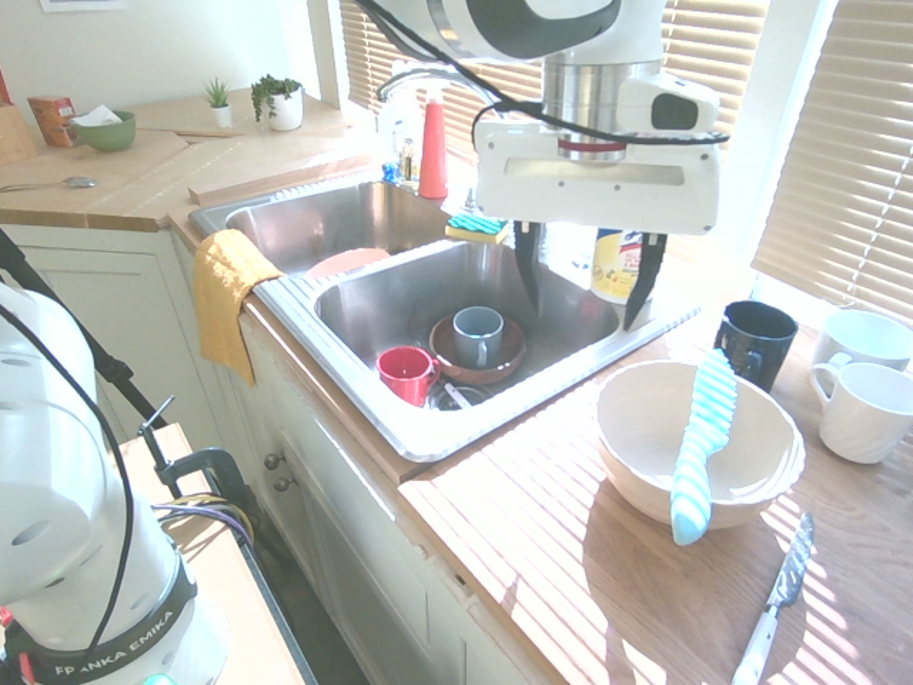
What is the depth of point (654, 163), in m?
0.423
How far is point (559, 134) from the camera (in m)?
0.440
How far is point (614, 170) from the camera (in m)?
0.438
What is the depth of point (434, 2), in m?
0.344
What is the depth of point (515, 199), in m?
0.480
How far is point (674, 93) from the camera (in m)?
0.381
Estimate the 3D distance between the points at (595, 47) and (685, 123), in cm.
8.0
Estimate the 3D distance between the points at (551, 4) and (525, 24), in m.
0.018
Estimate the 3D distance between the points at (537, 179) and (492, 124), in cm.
6.0
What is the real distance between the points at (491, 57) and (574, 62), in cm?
7.8
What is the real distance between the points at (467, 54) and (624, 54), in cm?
10.6
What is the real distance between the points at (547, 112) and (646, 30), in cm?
8.4
